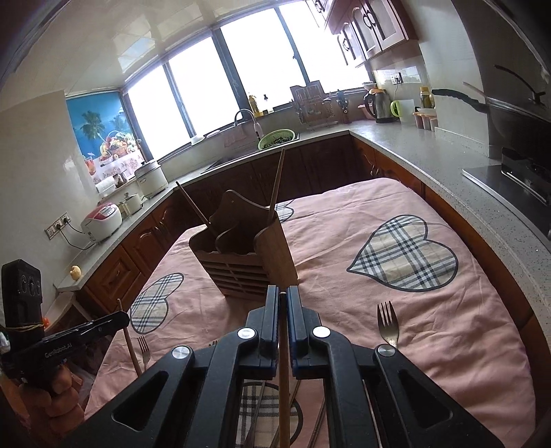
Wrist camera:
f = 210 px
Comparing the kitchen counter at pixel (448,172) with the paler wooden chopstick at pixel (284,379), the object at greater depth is the kitchen counter.
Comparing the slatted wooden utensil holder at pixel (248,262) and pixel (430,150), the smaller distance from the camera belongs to the slatted wooden utensil holder at pixel (248,262).
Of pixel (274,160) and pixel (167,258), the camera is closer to pixel (167,258).
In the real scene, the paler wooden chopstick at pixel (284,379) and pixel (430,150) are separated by 0.741 meters, point to point.
